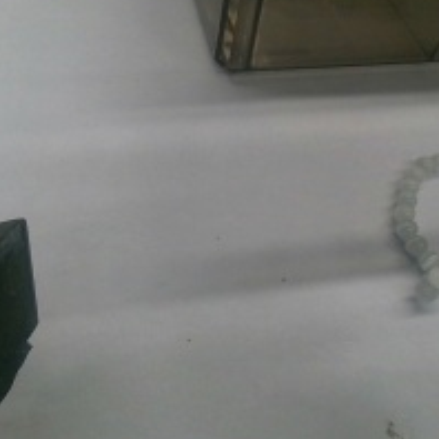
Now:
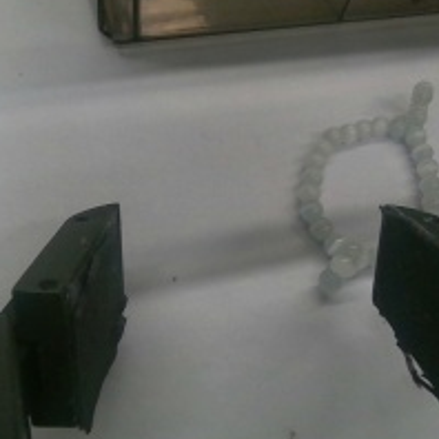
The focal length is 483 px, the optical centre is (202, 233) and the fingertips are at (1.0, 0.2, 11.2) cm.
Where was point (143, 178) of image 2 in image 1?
[253, 191]
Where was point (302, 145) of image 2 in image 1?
[396, 171]
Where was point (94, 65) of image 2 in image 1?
[208, 90]
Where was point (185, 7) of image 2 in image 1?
[290, 42]
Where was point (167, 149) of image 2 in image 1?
[274, 167]
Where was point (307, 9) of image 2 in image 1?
[399, 49]
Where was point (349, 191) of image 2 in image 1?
out of view
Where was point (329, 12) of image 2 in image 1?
[420, 52]
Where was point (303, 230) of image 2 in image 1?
[398, 246]
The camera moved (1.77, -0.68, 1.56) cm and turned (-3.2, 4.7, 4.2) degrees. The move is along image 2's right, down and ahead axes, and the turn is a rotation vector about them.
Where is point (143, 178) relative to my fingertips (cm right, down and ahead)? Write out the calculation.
Match in image 1: (253, 191)
Lens distortion: small
With the camera's turn undone = (253, 191) rotated by (3.2, -4.7, -4.2) degrees = (209, 162)
Disparity in x = 209 − 143 = 66 px
Pixels from centre = 209 − 202 = 7 px
Depth = (focal length × move right − pixels from centre × move ahead) ÷ disparity = (483 × 1.77 − 7 × 1.56) ÷ 66 = (854.91 − 10.92) ÷ 66 = 843.99 ÷ 66 = 12.8 cm
Right of the camera = (x − centre x) × depth ÷ focal length = (143 − 202) × 12.8 ÷ 483 = -1.6 cm
Down from the camera = (y − centre y) × depth ÷ focal length = (178 − 233) × 12.8 ÷ 483 = -1.5 cm
From the fingertips = (right, down, depth) − fingertips = (-1.6, -1.5, 12.8) − (1.0, 0.2, 11.2) = (-2.6, -1.7, 1.6) cm
Would closing now pinch that exact spot? no
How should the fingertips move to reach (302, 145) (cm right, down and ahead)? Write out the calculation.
Match in image 1: (396, 171)
Lens distortion: small
With the camera's turn undone = (396, 171) rotated by (3.2, -4.7, -4.2) degrees = (347, 133)
Disparity in x = 347 − 302 = 45 px
Pixels from centre = 347 − 202 = 145 px
Depth = (focal length × move right − pixels from centre × move ahead) ÷ disparity = (483 × 1.77 − 145 × 1.56) ÷ 45 = (854.91 − 226.2) ÷ 45 = 628.71 ÷ 45 = 14.0 cm
Right of the camera = (x − centre x) × depth ÷ focal length = (302 − 202) × 14.0 ÷ 483 = 2.9 cm
Down from the camera = (y − centre y) × depth ÷ focal length = (145 − 233) × 14.0 ÷ 483 = -2.6 cm
From the fingertips = (right, down, depth) − fingertips = (2.9, -2.6, 14.0) − (1.0, 0.2, 11.2) = (1.9, -2.8, 2.8) cm
Would closing now pinch that exact spot? no
